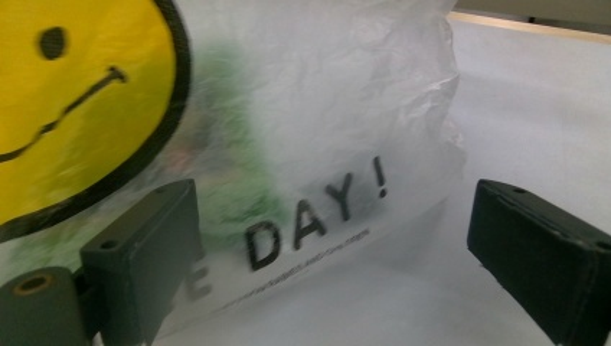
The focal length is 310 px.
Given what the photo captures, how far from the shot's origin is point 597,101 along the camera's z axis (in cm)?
19.0

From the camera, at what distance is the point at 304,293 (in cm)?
12.7

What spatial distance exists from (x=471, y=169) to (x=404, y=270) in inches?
2.72

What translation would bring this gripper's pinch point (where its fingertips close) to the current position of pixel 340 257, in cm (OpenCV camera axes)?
(0.7, 3.0, 2.3)

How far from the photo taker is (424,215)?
14.7 centimetres

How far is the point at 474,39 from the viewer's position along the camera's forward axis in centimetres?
24.1

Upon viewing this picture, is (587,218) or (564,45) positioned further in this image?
(564,45)

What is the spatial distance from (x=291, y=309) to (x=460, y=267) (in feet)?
0.24

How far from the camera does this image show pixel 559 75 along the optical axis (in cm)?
20.8

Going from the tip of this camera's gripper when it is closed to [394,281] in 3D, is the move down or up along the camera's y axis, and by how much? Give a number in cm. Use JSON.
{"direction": "down", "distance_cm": 3.8}

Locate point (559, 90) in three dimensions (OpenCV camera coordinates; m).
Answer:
(0.162, -0.053, 0.198)

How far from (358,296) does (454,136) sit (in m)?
0.11

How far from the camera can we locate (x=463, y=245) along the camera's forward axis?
0.14 meters

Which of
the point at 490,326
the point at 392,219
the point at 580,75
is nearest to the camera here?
the point at 490,326

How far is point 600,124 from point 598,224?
7.3cm

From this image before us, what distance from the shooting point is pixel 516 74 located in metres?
0.21

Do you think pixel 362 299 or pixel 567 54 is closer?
pixel 362 299

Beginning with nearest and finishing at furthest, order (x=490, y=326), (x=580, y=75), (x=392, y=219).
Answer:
(x=490, y=326), (x=392, y=219), (x=580, y=75)

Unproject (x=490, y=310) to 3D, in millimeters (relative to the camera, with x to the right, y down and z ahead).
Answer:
(72, 53, 120)

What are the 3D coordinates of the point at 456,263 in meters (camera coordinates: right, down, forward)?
(0.064, 0.038, 0.132)

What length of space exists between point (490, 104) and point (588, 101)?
59 millimetres

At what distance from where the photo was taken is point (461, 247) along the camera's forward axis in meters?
0.14

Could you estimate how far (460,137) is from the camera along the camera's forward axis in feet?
0.58

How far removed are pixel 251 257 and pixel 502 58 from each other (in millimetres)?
222

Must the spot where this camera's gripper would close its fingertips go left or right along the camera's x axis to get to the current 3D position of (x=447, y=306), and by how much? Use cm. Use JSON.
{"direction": "right", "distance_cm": 4.7}

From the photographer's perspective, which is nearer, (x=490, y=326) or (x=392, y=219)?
(x=490, y=326)

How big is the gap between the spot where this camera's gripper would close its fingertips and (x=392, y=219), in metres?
0.05
